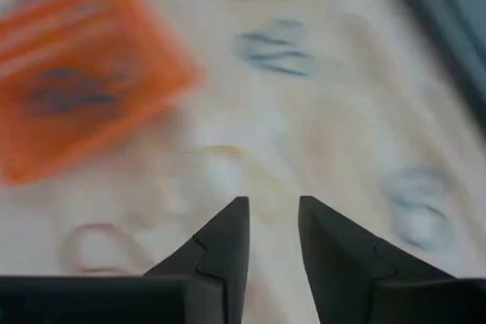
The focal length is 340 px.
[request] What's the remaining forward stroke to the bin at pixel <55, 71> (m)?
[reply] 0.203
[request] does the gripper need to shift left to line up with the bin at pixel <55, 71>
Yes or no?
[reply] Yes
